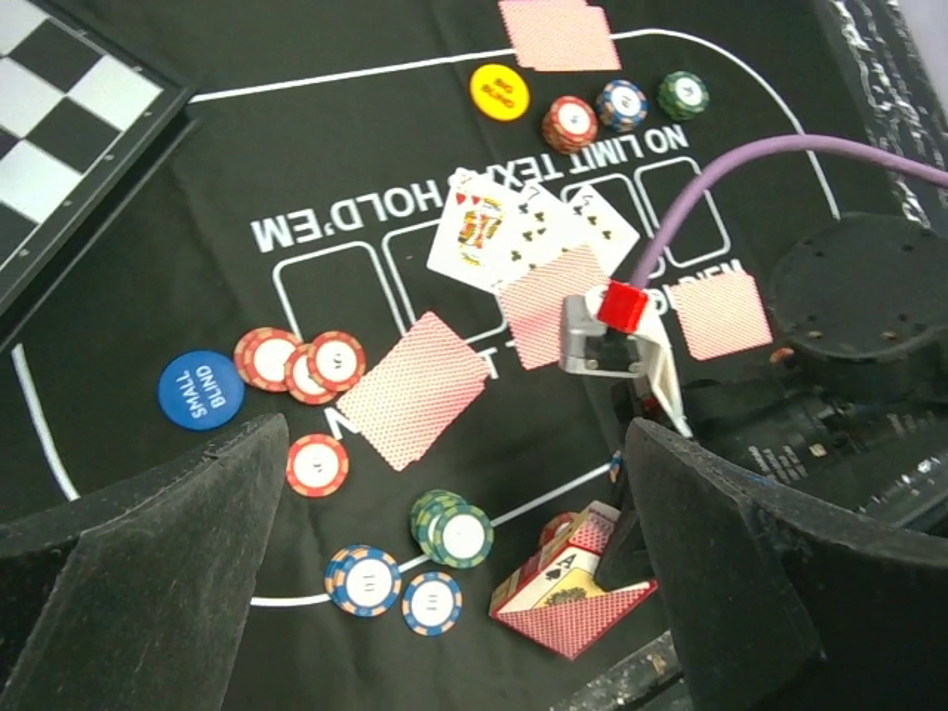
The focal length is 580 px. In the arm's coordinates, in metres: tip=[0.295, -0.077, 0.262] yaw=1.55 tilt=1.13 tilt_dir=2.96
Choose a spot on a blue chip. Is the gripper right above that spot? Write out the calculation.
Blue chip: pixel (202, 385)
Where the gripper would land: (333, 468)
Error right in the picture ~ -0.083 m
Error up in the picture ~ 0.048 m
Picture right, in the arm's axes = (cos(yaw), sin(yaw)) = (cos(1.55), sin(1.55)) = (0.021, 1.000)
Picture up, in the arm's axes = (-sin(yaw), cos(yaw)) = (-1.000, 0.021)
Move = error right * picture right + error up * picture up = -0.083 * (0.021, 1.000) + 0.048 * (-1.000, 0.021) = (-0.050, -0.082) m
Target = tip + move = (0.295, -0.077) + (-0.050, -0.082) = (0.245, -0.159) m
Length of the move = sqrt((-0.050)**2 + (-0.082)**2) = 0.096 m
Lined up (within 0.02 m)? 0.096 >= 0.02, so no
